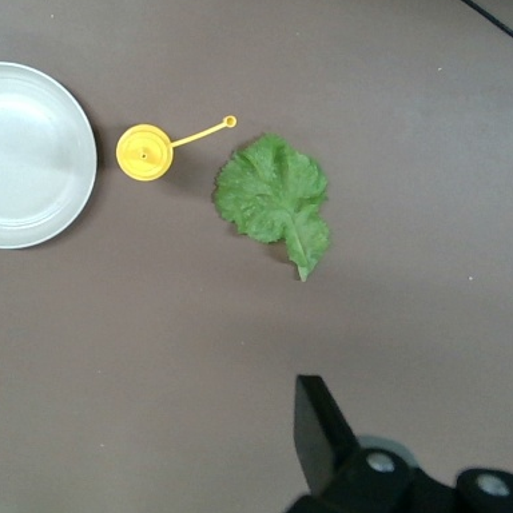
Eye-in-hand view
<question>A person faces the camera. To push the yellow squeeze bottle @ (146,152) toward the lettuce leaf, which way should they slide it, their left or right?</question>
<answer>left</answer>
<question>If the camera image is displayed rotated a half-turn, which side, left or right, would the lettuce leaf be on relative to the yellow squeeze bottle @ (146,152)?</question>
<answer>left</answer>
